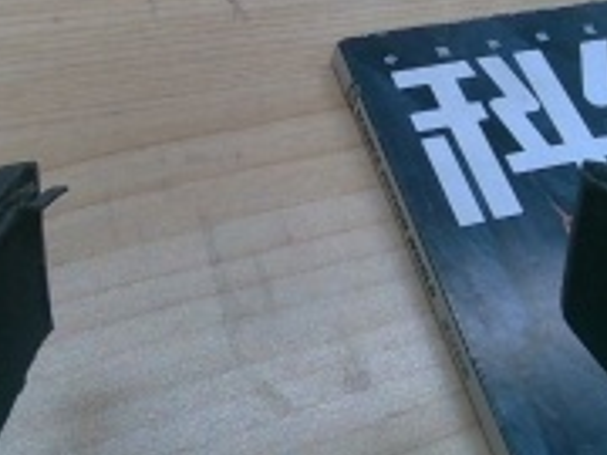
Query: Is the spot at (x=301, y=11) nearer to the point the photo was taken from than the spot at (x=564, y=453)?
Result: no
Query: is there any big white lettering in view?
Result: Yes, there are large white characters in the upper right.
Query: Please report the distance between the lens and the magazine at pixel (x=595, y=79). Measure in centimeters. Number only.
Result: 17.8
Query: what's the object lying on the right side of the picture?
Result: a dark blue magazine or book
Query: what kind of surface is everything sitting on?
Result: It's a light wooden surface with visible grain.
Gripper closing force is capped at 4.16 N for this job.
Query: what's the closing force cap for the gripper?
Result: The closing force is capped at 4.16 N.
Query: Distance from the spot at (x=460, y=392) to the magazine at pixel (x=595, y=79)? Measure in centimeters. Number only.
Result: 8.3
